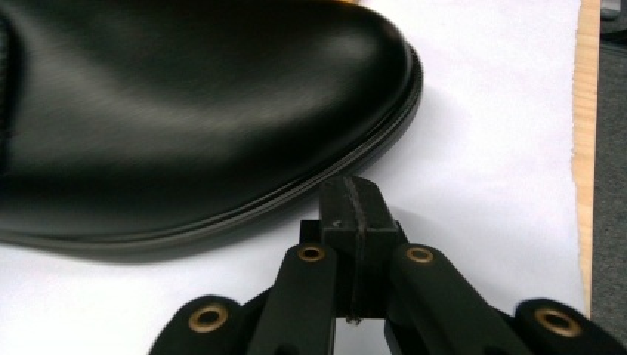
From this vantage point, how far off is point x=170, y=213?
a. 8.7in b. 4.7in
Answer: b. 4.7in
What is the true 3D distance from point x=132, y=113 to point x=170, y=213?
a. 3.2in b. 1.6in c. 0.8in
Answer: b. 1.6in
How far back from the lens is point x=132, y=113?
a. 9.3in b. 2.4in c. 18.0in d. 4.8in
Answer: d. 4.8in
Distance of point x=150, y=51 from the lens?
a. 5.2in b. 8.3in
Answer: a. 5.2in
